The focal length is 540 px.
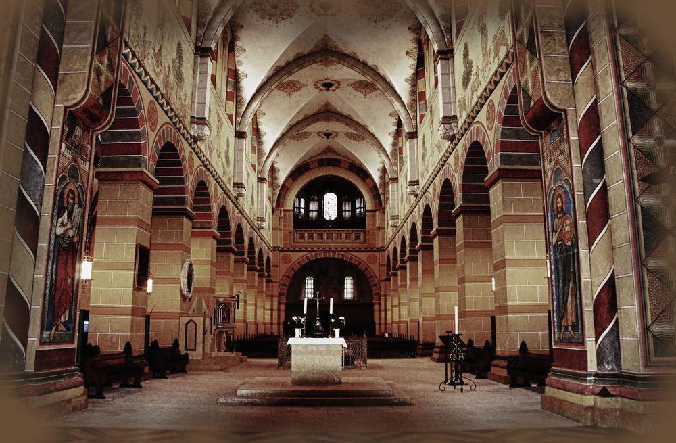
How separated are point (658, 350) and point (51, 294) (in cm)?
589

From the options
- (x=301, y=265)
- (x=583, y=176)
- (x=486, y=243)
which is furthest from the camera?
(x=301, y=265)

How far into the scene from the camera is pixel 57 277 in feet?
19.0

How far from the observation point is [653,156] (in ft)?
16.4

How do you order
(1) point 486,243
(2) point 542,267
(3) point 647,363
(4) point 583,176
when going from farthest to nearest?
(1) point 486,243, (2) point 542,267, (4) point 583,176, (3) point 647,363

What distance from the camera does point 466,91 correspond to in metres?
11.4

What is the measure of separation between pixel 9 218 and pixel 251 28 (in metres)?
11.8

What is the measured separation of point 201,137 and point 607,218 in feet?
29.1

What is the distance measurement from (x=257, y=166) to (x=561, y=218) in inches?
687

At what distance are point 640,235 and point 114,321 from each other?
24.7 ft

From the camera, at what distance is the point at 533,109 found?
6199 millimetres

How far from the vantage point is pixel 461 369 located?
8031 mm

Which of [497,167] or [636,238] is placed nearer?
[636,238]

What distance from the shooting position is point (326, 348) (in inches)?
296

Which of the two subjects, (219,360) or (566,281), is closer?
(566,281)

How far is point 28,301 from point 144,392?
2.96m

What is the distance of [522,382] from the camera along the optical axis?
8.52 metres

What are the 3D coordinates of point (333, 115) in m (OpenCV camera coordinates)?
(-0.18, -4.30, 21.95)

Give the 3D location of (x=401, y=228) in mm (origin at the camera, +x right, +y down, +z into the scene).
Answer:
(2541, 299, 21797)

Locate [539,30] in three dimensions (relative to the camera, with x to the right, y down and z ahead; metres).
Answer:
(2.23, -2.12, 6.00)

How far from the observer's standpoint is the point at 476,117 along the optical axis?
1053 centimetres

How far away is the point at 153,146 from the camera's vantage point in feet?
31.1

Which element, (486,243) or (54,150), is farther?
(486,243)
